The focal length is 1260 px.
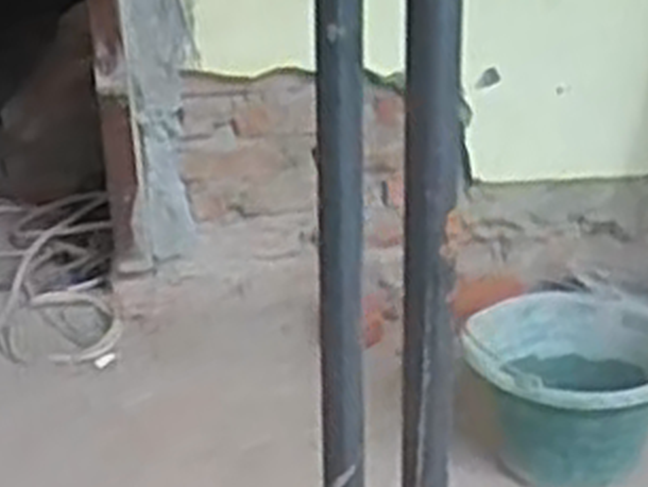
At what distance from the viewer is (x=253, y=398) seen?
4.764ft

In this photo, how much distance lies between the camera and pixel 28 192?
226.1 cm

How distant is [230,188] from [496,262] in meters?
0.40

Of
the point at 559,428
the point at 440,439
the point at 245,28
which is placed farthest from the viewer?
the point at 245,28

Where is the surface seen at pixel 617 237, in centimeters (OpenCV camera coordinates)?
(42.5, -1.0, 180.2)

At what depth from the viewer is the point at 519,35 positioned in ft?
5.68

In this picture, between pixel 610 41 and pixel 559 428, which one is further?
pixel 610 41

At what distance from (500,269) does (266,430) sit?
1.846 ft

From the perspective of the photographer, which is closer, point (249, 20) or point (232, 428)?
point (232, 428)

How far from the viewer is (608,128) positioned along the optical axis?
174.5cm

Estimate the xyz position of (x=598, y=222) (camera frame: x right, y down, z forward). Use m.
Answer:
(0.395, -0.032, 1.796)

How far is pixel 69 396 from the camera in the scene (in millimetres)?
1573

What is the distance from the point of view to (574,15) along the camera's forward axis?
5.609 feet

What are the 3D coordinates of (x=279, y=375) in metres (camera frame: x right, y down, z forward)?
(-0.054, 0.161, 1.548)

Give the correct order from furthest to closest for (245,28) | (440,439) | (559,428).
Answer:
(245,28) → (559,428) → (440,439)

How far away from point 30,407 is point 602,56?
87.8 centimetres

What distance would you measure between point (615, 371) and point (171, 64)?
694mm

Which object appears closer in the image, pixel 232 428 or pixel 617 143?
pixel 232 428

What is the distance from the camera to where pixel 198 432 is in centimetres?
142.8

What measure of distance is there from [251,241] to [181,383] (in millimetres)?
355

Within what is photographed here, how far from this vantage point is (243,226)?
1787 millimetres

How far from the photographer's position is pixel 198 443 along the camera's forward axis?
55.66 inches

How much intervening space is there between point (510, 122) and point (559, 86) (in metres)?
0.09
